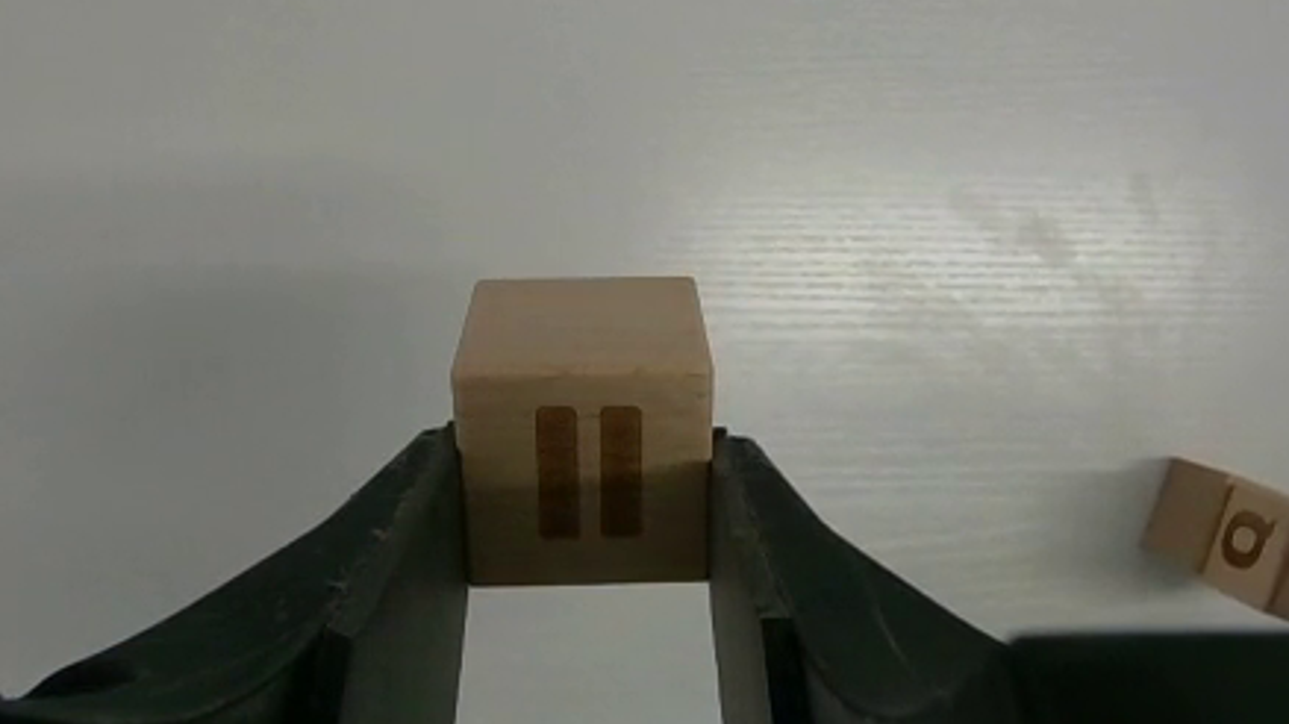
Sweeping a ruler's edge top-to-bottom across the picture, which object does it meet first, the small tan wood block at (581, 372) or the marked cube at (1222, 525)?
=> the small tan wood block
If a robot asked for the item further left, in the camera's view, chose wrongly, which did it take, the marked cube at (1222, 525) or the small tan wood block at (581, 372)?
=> the marked cube
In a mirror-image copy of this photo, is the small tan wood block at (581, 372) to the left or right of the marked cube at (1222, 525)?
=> right
